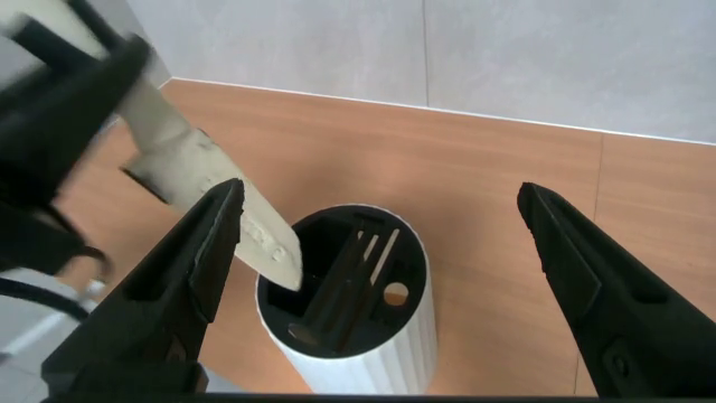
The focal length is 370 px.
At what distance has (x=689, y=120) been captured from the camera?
542 mm

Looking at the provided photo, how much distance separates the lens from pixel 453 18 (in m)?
0.589

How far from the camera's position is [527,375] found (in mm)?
414

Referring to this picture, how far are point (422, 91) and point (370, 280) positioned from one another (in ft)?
1.671

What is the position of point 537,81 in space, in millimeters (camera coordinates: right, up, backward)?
(300, 200, -599)

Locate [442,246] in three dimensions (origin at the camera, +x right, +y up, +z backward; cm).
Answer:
(13.1, -6.9, -55.4)

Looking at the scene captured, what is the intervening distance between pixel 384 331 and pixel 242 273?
369mm

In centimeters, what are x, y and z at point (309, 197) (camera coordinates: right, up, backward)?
(-8.9, 0.8, -69.3)

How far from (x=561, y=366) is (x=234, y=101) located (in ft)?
2.933

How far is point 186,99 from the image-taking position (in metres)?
1.001

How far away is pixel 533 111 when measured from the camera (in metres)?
0.638

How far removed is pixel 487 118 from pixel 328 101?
1.177 ft

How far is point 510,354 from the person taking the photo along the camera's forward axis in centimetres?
43.3

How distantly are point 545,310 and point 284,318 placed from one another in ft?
1.126

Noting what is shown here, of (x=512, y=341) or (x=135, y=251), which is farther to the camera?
(x=135, y=251)

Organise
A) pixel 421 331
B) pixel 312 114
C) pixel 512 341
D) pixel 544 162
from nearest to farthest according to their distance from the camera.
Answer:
1. pixel 421 331
2. pixel 512 341
3. pixel 544 162
4. pixel 312 114

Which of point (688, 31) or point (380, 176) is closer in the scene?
point (688, 31)

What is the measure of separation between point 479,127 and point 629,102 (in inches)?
9.14

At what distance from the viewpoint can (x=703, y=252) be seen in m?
0.481

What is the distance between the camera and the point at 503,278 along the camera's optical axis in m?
0.502

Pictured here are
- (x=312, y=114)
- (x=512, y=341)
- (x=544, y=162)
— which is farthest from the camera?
(x=312, y=114)

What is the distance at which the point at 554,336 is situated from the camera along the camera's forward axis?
17.28 inches

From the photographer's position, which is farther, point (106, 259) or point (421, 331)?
point (106, 259)
